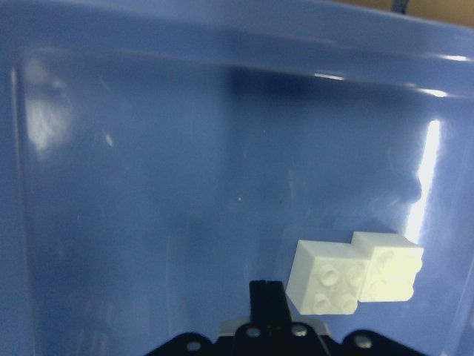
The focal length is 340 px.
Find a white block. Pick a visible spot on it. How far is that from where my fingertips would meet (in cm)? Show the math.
Where the fingertips would meet: at (265, 302), depth ≈ 16.0 cm
White block: at (394, 256), depth ≈ 17.8 cm
Ahead = object depth − fingertip depth = 17.8 − 16.0 = 1.8 cm
Right of the fingertips ≈ 6.8 cm
Down from the fingertips ≈ -1.8 cm
Distance = √(ahead² + right² + down²) = √(1.8² + 6.8² + (-1.8)²) = 7.3 cm
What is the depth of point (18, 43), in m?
0.122
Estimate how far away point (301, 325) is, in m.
0.115
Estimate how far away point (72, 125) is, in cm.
13.9
